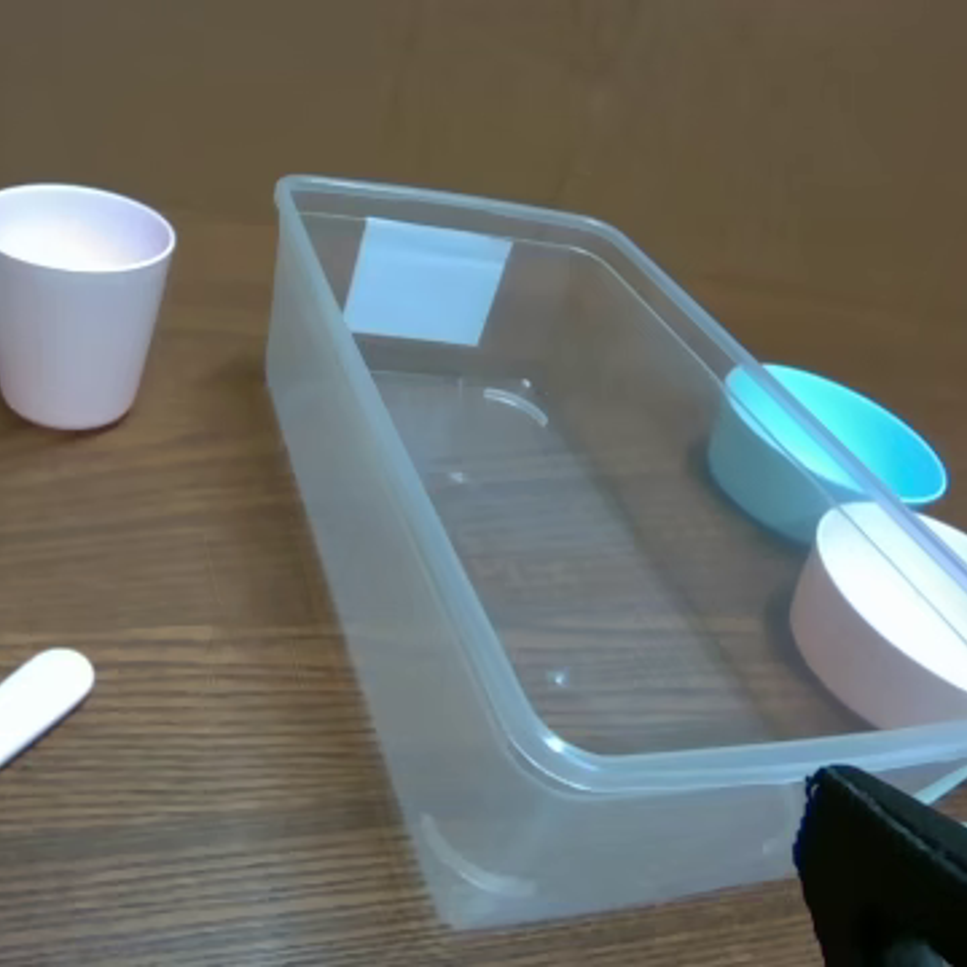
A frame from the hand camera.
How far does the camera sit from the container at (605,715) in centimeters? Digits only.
32.7
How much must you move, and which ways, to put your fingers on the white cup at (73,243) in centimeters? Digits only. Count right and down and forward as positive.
[-13.1, -0.2, 31.0]
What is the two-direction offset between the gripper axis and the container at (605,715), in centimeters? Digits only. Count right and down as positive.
[8.5, 14.9]
